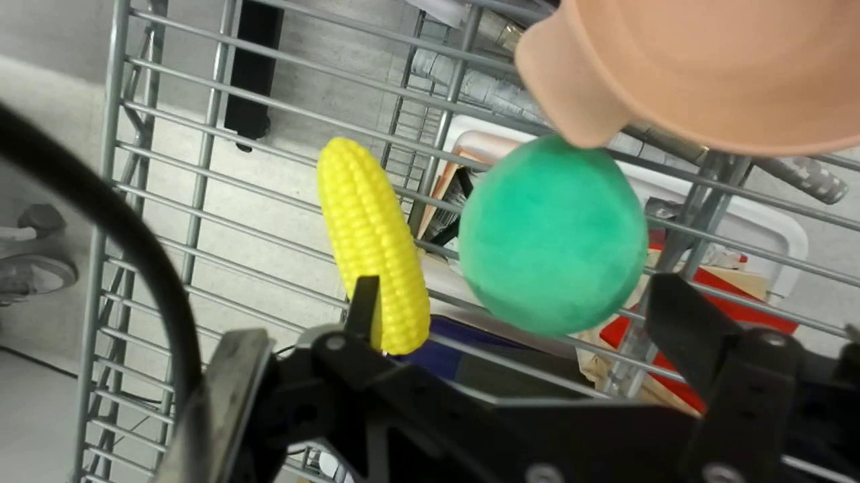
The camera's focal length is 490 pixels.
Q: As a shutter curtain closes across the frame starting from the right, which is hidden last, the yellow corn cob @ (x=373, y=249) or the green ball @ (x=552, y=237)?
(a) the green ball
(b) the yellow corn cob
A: b
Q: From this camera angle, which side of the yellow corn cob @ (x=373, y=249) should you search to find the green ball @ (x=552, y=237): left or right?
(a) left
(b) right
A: b
